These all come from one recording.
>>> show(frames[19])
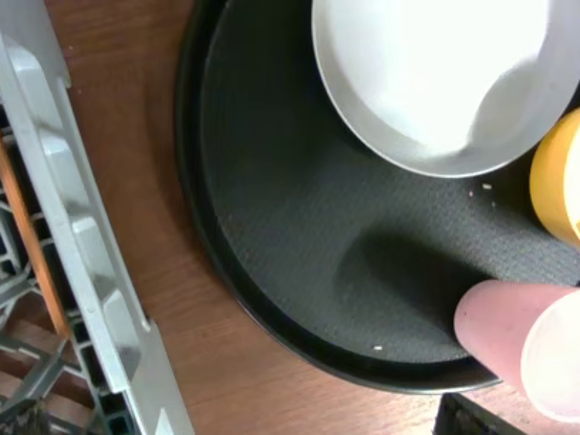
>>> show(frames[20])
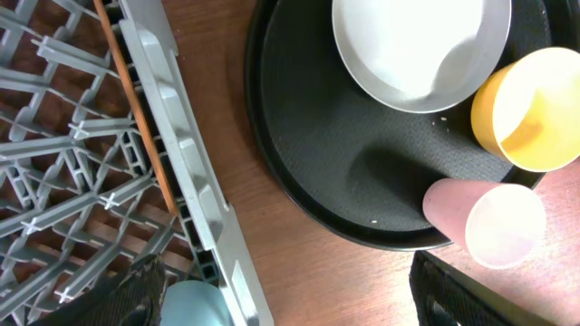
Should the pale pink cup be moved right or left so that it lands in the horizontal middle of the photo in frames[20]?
left
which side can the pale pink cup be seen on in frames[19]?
right
